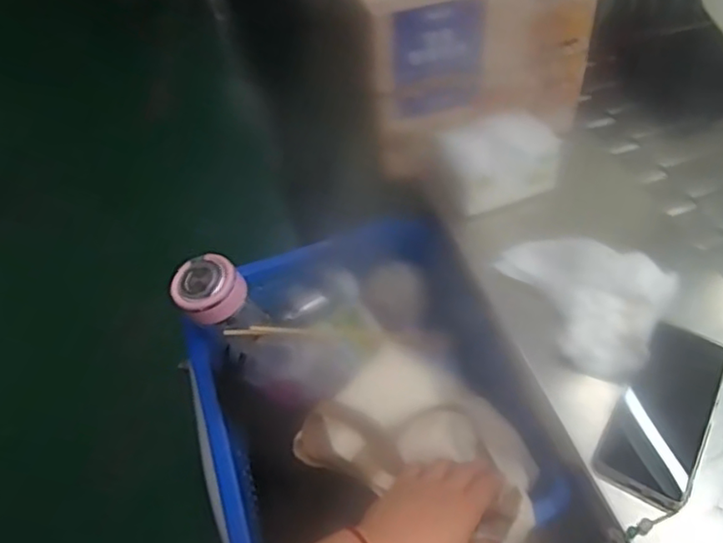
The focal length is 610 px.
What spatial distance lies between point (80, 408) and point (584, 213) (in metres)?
1.246

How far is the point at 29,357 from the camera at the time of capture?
1627 mm

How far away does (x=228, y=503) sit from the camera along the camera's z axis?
0.584 m

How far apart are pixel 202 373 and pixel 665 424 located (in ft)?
1.514

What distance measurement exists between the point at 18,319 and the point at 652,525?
160.9cm

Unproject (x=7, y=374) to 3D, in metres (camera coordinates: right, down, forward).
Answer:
(-0.831, 0.245, 1.636)

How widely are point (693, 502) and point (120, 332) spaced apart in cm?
136.6

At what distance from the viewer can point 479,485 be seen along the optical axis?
51.7 cm

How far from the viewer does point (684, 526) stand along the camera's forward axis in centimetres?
46.3

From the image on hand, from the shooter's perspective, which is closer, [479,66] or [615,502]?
[615,502]

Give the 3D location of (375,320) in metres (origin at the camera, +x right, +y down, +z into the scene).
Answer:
(0.023, 0.059, 0.750)

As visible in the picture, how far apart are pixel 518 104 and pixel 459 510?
477 mm

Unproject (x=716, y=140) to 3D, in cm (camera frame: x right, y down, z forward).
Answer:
(55.7, -20.5, 86.7)

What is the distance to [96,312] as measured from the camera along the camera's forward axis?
5.198 ft

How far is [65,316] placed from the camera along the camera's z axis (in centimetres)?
161.7

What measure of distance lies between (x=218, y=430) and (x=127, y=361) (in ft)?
3.225

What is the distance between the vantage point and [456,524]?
47.1cm

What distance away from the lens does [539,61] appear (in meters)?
0.693

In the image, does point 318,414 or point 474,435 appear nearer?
point 318,414

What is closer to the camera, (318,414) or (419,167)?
(318,414)

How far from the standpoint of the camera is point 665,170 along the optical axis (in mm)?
828

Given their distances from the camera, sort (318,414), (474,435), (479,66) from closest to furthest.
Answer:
(318,414) → (474,435) → (479,66)

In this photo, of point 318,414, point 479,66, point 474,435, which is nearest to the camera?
point 318,414
